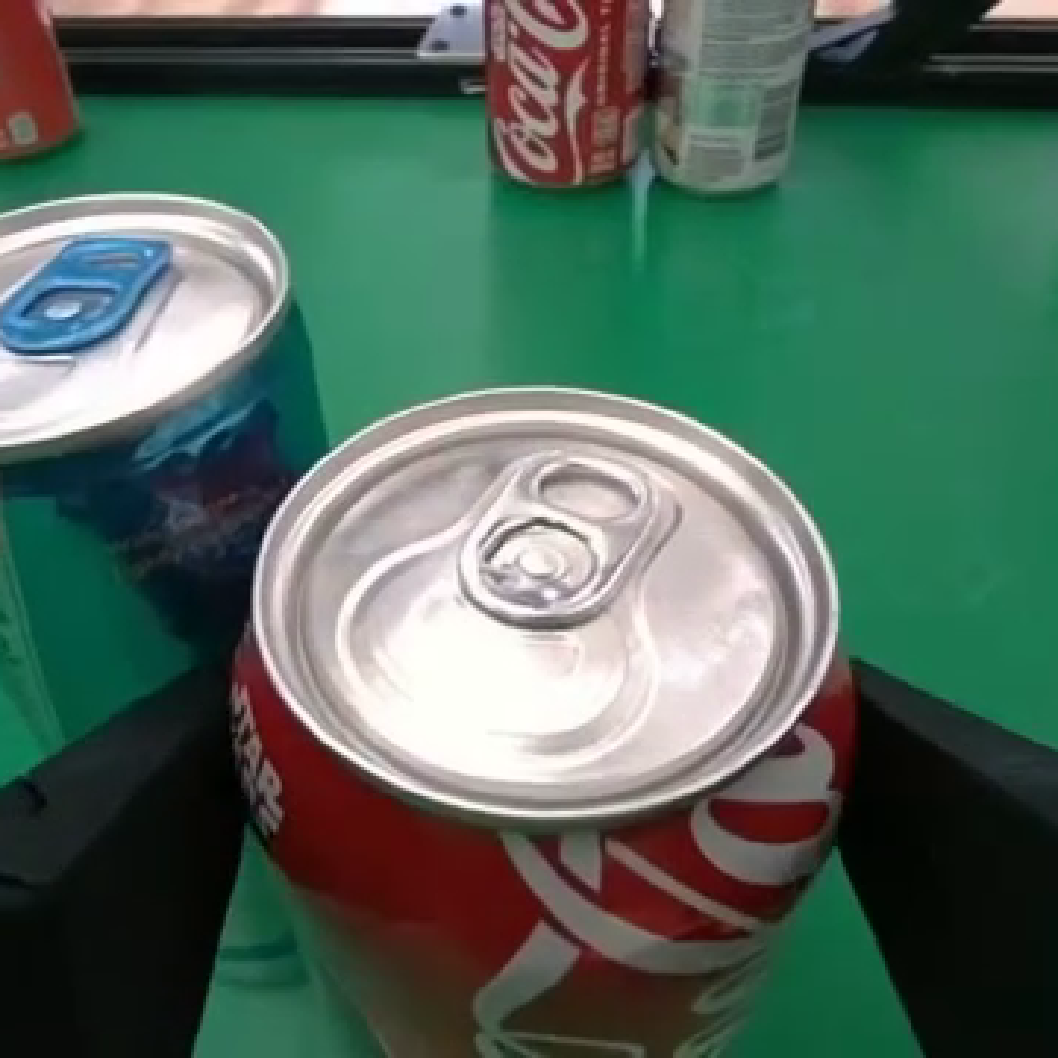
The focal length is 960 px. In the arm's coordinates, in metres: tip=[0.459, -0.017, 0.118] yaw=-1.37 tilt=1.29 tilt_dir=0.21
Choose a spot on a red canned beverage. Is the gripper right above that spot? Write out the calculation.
Red canned beverage: pixel (545, 692)
Spot straight below the gripper: (534, 705)
Offset right in the image ≈ -0.001 m
Offset up in the image ≈ -0.019 m
Image right, in the arm's axes = (cos(yaw), sin(yaw)) = (cos(-1.37), sin(-1.37)) = (0.199, -0.980)
Image up, in the arm's axes = (-sin(yaw), cos(yaw)) = (0.980, 0.199)
Move = offset right · image right + offset up · image up = -0.001 · (0.199, -0.980) + (-0.019) · (0.980, 0.199) = (-0.019, -0.003) m
Target = tip + move = (0.459, -0.017) + (-0.019, -0.003) = (0.440, -0.020) m
Distance to move = √((-0.019)² + (-0.003)²) = 0.019 m
Lined up (within 0.02 m)? 0.019 < 0.02, so yes
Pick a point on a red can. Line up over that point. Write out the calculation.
Red can: pixel (565, 69)
Spot straight below the gripper: (534, 705)
Offset right in the image ≈ 0.035 m
Offset up in the image ≈ 0.327 m
Image right, in the arm's axes = (cos(yaw), sin(yaw)) = (cos(-1.37), sin(-1.37)) = (0.199, -0.980)
Image up, in the arm's axes = (-sin(yaw), cos(yaw)) = (0.980, 0.199)
Move = offset right · image right + offset up · image up = 0.035 · (0.199, -0.980) + 0.327 · (0.980, 0.199) = (0.327, 0.031) m
Target = tip + move = (0.459, -0.017) + (0.327, 0.031) = (0.786, 0.014) m
Distance to move = √(0.327² + 0.031²) = 0.328 m
Lined up before moving (within 0.02 m)? 0.328 ≥ 0.02, so no
